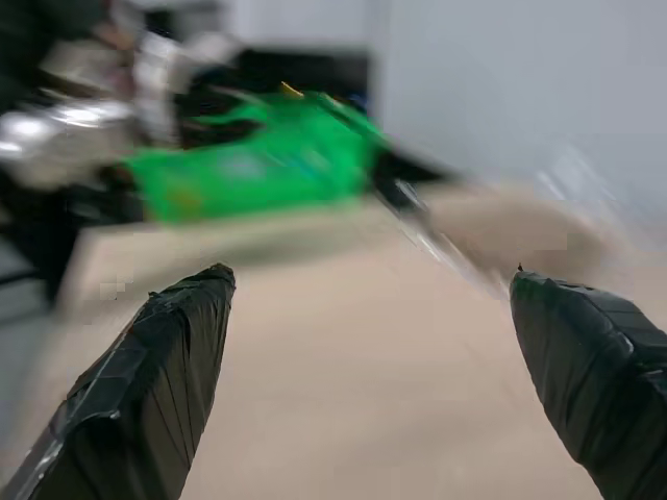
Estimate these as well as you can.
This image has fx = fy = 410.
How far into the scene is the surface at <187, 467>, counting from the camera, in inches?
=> 3 inches
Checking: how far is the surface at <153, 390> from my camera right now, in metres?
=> 0.06 metres
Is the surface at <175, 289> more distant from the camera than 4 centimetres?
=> yep
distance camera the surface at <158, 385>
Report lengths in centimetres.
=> 6 centimetres
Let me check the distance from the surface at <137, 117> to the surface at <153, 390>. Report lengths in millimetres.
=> 368 millimetres
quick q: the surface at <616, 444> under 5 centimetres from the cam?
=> nope
